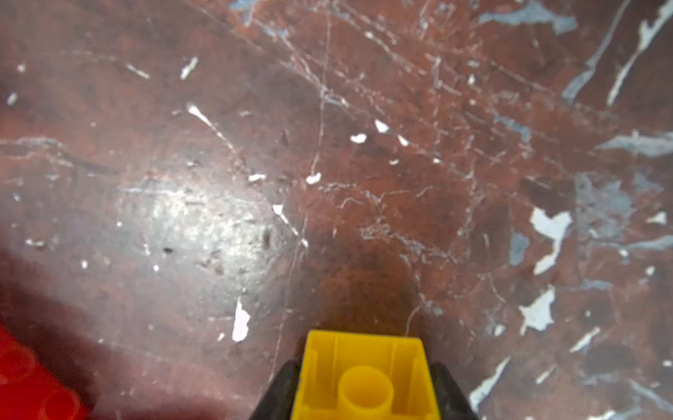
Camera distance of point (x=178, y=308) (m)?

That's 0.100 meters.

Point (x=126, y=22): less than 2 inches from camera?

no

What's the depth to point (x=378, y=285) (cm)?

It's about 9.4 centimeters away.

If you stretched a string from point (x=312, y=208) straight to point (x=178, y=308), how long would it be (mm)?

approx 47 millimeters

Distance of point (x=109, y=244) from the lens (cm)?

Roughly 9.5 centimeters from the viewpoint.

